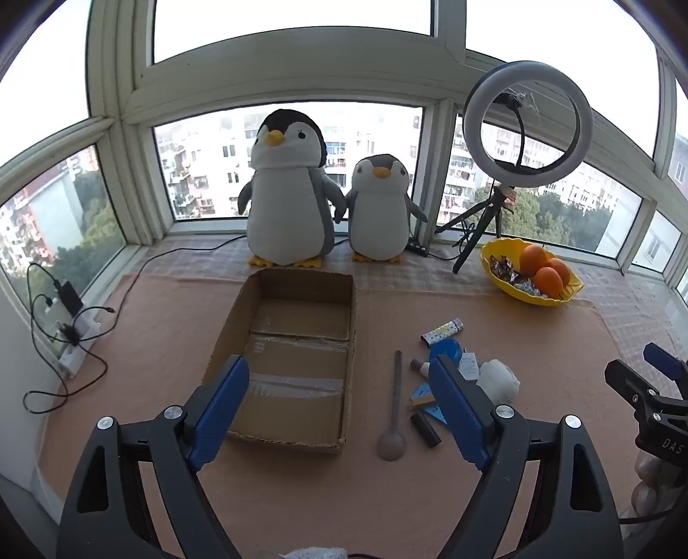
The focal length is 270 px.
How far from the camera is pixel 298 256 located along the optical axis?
51.1cm

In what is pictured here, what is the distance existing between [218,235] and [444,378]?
644 mm

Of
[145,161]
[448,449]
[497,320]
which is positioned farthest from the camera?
[145,161]

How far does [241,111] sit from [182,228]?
34.9cm

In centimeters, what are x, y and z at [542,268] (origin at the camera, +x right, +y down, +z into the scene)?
(44.4, -3.9, 45.6)

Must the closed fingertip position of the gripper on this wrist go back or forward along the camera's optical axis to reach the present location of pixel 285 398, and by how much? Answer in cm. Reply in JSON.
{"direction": "forward", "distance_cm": 18.5}

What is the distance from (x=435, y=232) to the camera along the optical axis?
59.5 cm

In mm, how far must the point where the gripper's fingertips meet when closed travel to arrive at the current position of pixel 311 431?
211

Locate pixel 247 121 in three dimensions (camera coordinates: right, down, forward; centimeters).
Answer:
(-19.8, -35.6, 46.6)

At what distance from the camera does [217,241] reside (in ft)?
1.943

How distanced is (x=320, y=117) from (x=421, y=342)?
460 millimetres

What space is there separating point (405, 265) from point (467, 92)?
376 millimetres

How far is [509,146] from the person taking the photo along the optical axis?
446 mm

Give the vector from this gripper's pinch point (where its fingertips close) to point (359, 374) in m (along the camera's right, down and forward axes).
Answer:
(0.028, 0.087, 0.220)

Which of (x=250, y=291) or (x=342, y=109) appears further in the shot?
(x=342, y=109)

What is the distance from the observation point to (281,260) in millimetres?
511

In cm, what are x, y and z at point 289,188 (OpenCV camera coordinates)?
(-8.8, -17.0, 43.4)

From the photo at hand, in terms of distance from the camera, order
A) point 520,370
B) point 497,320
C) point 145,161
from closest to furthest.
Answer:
point 520,370, point 497,320, point 145,161

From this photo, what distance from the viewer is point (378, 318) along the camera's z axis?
0.427 m

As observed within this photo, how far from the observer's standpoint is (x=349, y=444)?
276 mm

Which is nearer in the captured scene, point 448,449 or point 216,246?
point 448,449

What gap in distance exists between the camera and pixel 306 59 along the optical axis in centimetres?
33.2

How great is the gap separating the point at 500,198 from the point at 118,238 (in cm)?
91.9

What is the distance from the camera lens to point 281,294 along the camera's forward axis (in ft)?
1.454

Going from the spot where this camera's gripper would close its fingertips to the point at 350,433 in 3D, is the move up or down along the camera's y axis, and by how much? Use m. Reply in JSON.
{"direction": "down", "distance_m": 0.144}

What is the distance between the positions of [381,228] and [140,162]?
23.58 inches

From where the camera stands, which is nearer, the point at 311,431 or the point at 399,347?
the point at 311,431
